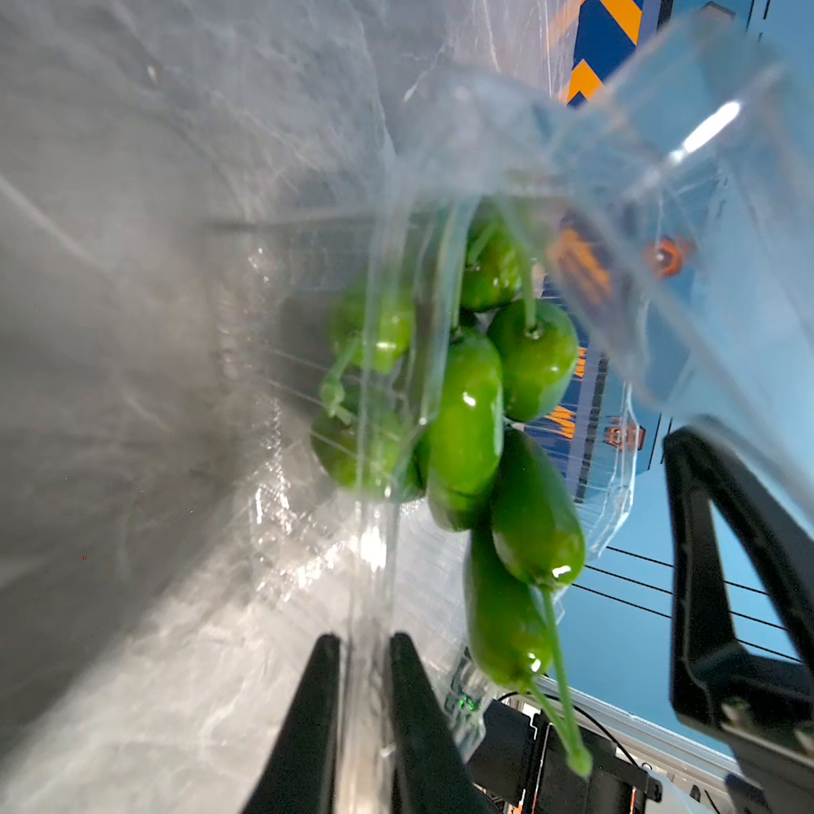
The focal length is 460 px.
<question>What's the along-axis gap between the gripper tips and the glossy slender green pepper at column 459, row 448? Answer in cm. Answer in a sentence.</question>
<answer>Only counting the approach direction, the glossy slender green pepper at column 459, row 448 is forward of the fingertip plane by 3.8 centimetres.</answer>
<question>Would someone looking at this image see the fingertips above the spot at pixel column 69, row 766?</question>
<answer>Yes.</answer>
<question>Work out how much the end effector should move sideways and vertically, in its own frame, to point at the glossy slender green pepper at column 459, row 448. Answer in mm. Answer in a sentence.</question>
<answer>The in-plane displacement from the gripper axis to the glossy slender green pepper at column 459, row 448 amounts to 24 millimetres to the right and 24 millimetres up.</answer>
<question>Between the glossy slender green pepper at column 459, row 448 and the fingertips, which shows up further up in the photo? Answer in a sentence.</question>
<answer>The glossy slender green pepper at column 459, row 448 is further up in the photo.</answer>
